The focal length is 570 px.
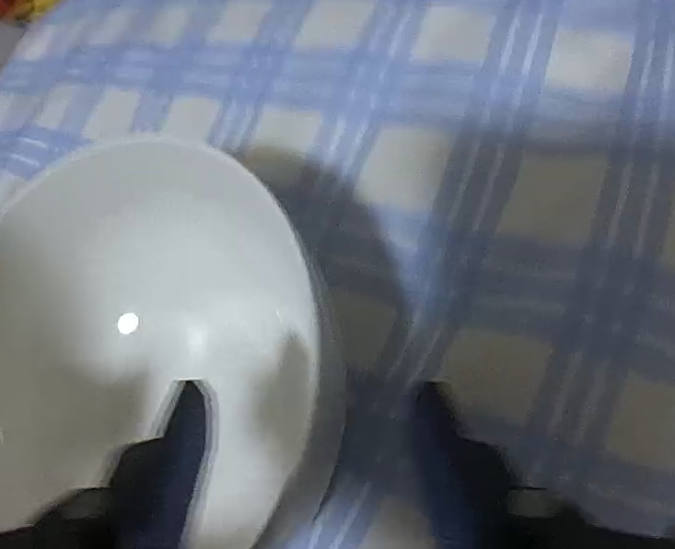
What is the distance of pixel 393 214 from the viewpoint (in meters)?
0.18

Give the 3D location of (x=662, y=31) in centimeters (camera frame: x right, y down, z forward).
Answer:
(11.4, -8.2, 16.1)

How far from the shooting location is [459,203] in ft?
0.55

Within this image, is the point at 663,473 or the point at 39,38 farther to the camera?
the point at 39,38

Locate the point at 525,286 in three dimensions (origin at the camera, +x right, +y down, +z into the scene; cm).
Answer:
(5.2, 0.3, 15.1)

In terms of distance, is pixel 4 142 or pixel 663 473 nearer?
pixel 663 473

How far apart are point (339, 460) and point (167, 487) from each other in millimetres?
74

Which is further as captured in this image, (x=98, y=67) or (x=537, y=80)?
(x=98, y=67)

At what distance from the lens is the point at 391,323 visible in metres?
0.17

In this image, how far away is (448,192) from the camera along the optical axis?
0.561ft

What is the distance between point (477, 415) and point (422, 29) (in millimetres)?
137

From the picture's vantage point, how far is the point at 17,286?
165mm

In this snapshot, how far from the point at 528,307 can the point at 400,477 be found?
5.7 centimetres

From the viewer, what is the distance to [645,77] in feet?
0.51

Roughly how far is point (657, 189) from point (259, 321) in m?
0.12

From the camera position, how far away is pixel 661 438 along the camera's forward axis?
0.12 metres

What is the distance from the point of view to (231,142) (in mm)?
211

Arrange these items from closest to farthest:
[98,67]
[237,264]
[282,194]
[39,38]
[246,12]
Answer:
1. [237,264]
2. [282,194]
3. [246,12]
4. [98,67]
5. [39,38]

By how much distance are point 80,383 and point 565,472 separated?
0.15 meters

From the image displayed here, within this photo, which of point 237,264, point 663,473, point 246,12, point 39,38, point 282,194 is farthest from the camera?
point 39,38

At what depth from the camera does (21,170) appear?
26.0 cm

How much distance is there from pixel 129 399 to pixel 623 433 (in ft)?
0.50

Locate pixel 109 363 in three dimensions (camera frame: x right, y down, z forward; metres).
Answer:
(-0.078, 0.031, 0.182)
